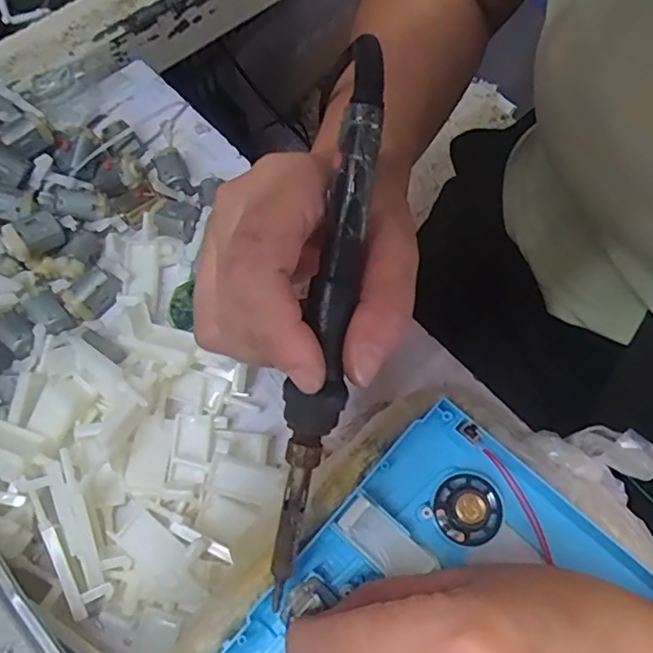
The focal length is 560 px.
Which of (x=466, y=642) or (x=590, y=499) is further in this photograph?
(x=590, y=499)

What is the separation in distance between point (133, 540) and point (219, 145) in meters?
0.23

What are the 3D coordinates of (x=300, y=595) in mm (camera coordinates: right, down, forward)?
(-10, 102, 213)

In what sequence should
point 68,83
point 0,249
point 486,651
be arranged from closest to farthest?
point 486,651 → point 0,249 → point 68,83

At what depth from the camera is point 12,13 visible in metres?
0.38

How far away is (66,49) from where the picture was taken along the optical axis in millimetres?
362

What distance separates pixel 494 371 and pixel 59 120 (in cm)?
31.6

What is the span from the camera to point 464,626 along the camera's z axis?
147 mm

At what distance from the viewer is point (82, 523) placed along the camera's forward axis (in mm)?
247

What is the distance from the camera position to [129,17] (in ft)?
1.23

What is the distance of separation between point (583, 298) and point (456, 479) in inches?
7.23

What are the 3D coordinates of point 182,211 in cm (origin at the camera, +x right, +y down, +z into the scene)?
(-7.9, -6.3, 30.8)

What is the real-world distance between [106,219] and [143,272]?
0.03 meters

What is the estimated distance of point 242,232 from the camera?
178 millimetres

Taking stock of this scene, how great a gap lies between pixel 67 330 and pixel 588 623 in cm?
26.1

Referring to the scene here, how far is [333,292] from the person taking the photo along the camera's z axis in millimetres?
196

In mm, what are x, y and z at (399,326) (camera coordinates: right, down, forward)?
(25, 0, 196)

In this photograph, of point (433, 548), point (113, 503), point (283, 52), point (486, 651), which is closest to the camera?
point (486, 651)

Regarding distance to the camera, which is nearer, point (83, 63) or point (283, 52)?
point (83, 63)

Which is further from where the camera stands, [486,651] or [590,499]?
[590,499]

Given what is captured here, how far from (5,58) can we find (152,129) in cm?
10.8

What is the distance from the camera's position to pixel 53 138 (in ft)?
1.06

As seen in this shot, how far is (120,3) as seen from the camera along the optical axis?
14.90 inches
